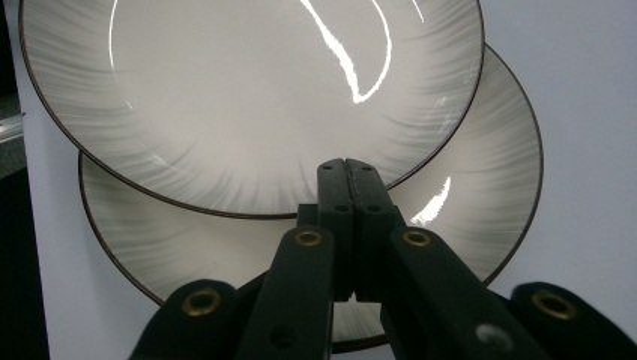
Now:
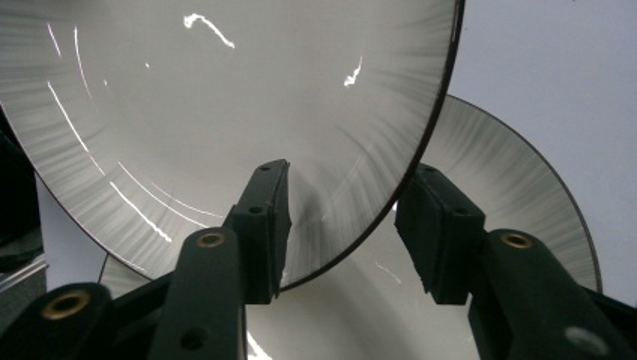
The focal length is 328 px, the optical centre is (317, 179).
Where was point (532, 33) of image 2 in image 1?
out of view
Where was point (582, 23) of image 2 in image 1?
out of view
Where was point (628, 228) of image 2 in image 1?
[575, 174]
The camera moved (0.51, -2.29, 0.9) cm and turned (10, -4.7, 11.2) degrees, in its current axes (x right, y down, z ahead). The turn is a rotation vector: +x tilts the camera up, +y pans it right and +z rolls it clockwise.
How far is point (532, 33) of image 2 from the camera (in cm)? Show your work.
Match in image 1: out of view, so can't triangulate
Depth by eye ≈ 24.7 cm
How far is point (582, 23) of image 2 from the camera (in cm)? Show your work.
Match in image 1: out of view, so can't triangulate
Depth by eye ≈ 24.4 cm
